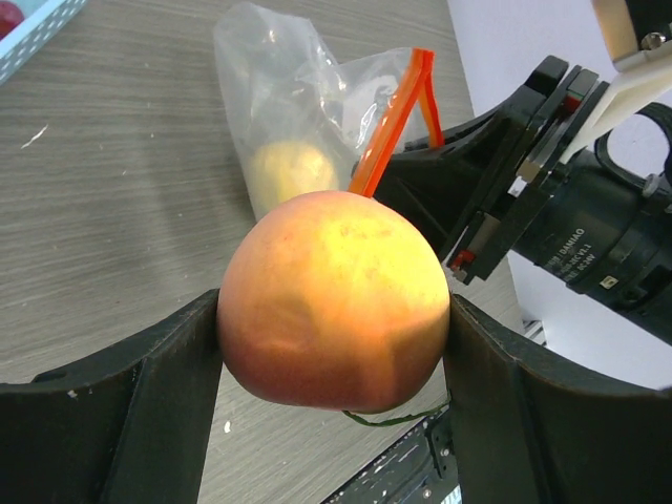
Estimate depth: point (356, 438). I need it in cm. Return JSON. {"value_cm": 45.1}
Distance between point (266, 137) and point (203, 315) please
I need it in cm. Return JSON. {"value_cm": 28.1}
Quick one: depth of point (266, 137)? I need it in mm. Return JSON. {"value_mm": 370}
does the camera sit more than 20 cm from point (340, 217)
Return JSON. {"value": false}
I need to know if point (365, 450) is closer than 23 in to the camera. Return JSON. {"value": true}
